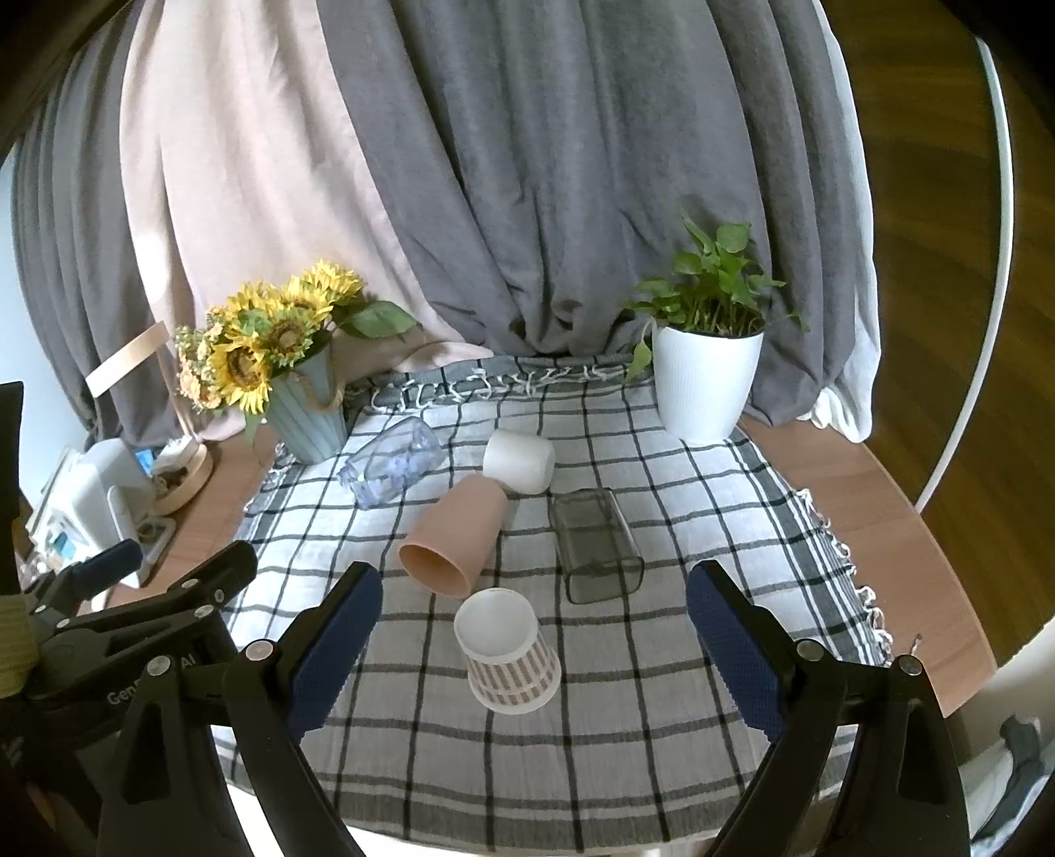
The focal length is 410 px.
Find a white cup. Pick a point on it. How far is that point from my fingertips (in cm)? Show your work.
Where the fingertips would meet: pixel (535, 563), depth ≈ 12.9 cm
White cup: pixel (520, 460), depth ≈ 42.5 cm
Forward = object depth − fingertip depth = 42.5 − 12.9 = 29.6 cm
Right of the fingertips ≈ -1.3 cm
Down from the fingertips ≈ -2.7 cm
Total distance = √(forward² + right² + down²) = √(29.6² + (-1.3)² + (-2.7)²) = 29.8 cm
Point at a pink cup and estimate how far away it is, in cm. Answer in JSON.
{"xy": [454, 538], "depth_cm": 33.4}
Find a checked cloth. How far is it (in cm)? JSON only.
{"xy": [660, 726], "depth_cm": 24.1}
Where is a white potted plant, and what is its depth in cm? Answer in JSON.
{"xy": [706, 370], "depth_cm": 42.1}
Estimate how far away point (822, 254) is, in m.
0.366
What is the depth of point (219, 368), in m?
0.360
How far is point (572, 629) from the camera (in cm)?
32.0
